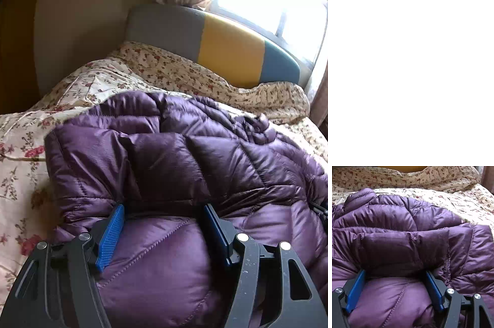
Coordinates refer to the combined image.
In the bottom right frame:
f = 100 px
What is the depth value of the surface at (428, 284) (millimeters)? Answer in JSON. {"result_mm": 97}
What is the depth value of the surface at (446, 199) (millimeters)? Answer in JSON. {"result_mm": 398}
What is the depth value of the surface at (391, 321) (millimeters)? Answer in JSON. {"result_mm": 63}
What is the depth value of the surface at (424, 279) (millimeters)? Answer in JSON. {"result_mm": 108}
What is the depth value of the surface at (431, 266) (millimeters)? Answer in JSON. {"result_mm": 111}
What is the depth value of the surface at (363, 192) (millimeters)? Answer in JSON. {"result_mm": 182}
